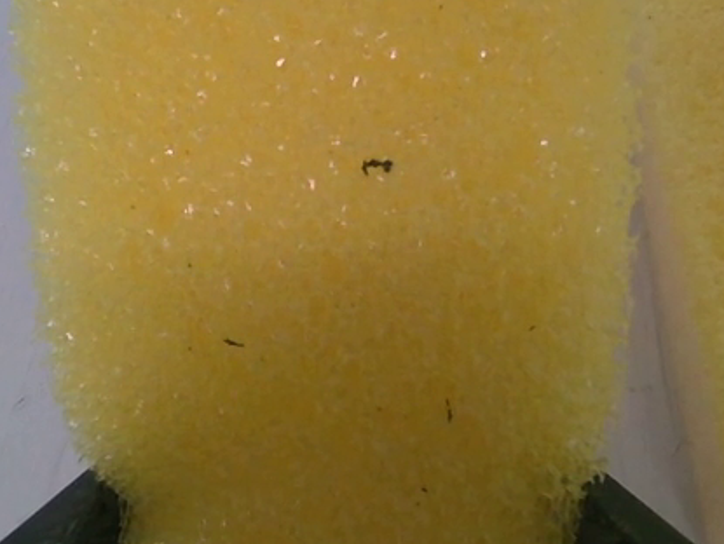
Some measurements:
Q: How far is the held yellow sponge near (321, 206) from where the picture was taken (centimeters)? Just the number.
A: 7.5
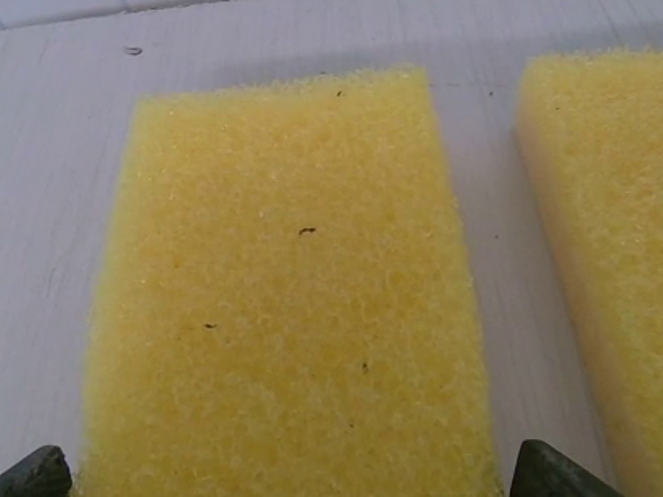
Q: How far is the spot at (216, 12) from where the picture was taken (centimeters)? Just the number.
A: 20.1
